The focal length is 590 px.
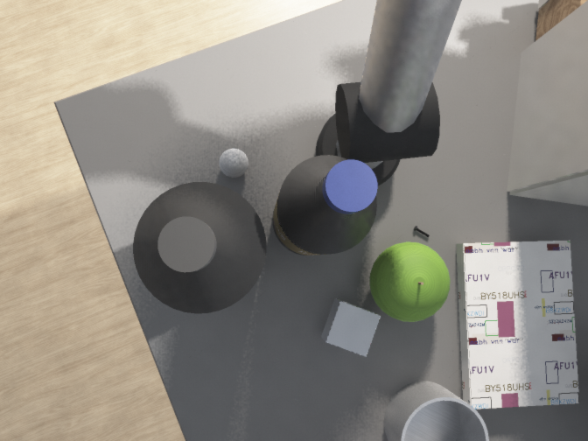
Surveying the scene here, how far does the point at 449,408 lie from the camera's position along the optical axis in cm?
62.8

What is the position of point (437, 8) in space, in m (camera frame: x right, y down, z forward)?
(0.084, -0.124, 0.343)

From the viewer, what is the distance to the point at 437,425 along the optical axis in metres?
0.63

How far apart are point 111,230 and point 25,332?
0.99 metres

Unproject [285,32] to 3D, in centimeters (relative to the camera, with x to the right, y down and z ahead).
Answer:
(-0.9, -20.5, 64.8)

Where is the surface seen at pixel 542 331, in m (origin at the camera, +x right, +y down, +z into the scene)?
(0.265, 0.118, 0.620)

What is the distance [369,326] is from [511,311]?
0.518 feet

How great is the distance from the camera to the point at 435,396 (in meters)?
0.56

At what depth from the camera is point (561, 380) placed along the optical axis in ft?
2.03

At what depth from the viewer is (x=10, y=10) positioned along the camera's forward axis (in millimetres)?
1512

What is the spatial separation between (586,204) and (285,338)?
0.36m

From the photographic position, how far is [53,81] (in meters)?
1.51

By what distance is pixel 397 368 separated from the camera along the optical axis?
2.073ft

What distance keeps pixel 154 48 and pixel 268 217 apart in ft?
3.44

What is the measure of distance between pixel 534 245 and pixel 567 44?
8.15 inches

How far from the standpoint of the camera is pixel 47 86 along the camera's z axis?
1.51 meters

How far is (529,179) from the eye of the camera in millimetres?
598
